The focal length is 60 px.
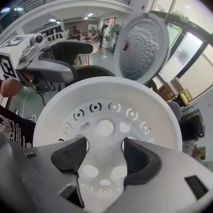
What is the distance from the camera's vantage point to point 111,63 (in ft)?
8.073

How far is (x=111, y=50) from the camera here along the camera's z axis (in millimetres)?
3378

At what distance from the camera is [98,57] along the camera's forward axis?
2.675m

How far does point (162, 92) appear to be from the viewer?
177.7cm

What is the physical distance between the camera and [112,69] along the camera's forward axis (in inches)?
87.97
